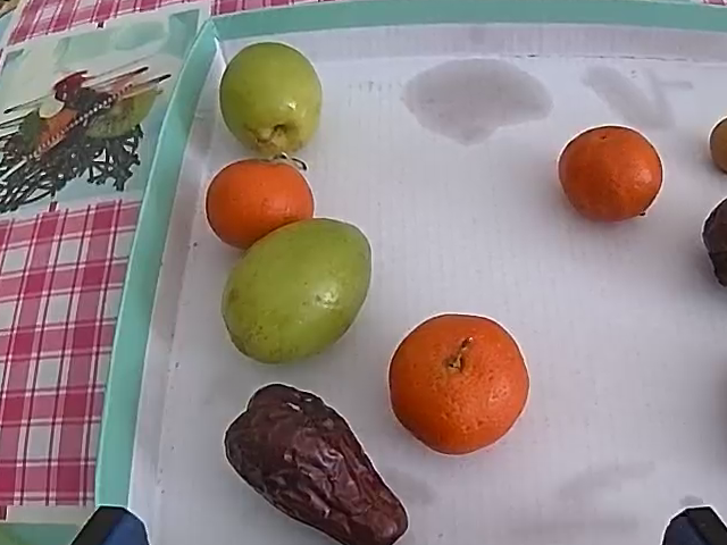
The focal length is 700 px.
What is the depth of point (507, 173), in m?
0.25
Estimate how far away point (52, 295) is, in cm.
23.9
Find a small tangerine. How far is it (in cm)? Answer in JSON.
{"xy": [259, 201], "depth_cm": 21.5}
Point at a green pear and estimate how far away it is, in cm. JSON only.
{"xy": [270, 97], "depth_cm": 23.4}
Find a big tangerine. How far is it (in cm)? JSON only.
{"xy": [458, 383], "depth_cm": 18.0}
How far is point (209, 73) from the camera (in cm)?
26.7
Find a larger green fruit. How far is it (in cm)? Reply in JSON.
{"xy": [297, 290], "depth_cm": 19.6}
